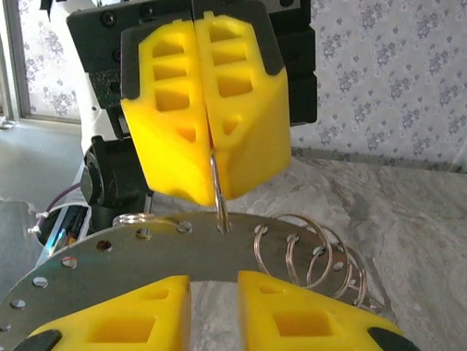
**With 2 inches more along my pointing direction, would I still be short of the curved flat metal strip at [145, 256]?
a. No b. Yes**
a. No

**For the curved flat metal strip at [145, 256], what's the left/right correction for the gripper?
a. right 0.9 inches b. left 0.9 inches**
b. left 0.9 inches

